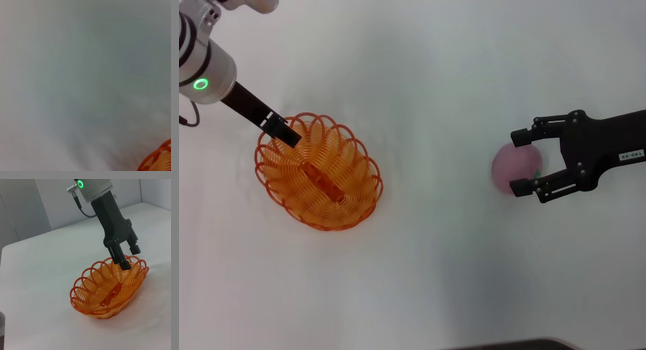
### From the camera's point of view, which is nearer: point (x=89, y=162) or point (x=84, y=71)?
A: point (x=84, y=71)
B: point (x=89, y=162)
B

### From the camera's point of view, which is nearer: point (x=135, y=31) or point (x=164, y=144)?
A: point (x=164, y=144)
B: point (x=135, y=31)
A

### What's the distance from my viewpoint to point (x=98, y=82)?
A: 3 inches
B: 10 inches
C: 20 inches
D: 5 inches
B

